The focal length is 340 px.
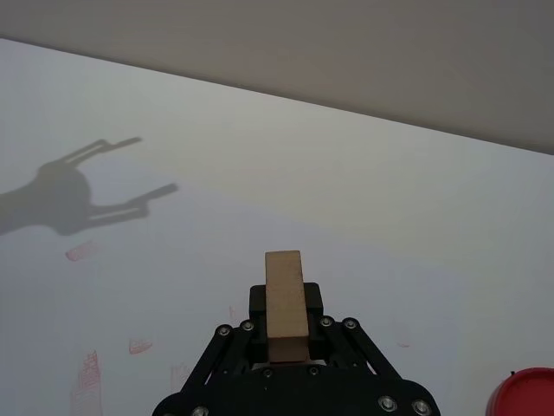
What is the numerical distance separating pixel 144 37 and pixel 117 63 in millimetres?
64

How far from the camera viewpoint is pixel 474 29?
10.83 inches

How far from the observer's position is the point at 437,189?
0.27 metres

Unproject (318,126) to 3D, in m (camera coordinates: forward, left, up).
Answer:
(0.331, -0.039, 0.079)

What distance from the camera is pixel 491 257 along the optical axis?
0.22 metres

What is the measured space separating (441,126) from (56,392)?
0.36 m

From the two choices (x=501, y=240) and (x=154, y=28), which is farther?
(x=154, y=28)

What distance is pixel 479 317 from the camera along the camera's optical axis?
189 millimetres

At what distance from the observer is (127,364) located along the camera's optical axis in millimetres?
170

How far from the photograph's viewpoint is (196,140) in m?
0.31

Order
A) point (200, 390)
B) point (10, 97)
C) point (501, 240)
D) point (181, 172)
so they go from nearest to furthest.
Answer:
point (200, 390), point (501, 240), point (181, 172), point (10, 97)

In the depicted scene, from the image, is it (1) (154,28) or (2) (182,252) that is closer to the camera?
(2) (182,252)

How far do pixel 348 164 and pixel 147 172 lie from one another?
16.7cm

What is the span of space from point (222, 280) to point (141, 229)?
73 millimetres

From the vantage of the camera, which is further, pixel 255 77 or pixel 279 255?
pixel 255 77

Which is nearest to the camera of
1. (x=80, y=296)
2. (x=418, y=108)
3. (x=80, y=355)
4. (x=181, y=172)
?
(x=80, y=355)

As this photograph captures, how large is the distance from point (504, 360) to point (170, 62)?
1.461ft

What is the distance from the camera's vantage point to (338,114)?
1.145 feet

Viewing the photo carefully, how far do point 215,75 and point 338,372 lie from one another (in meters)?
0.38

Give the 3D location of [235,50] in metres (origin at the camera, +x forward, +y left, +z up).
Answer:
(0.380, 0.048, 0.177)

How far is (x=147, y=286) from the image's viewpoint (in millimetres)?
202

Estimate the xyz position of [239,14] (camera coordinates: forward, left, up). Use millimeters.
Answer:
(353, 41, 203)

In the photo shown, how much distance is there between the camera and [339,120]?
1.114ft
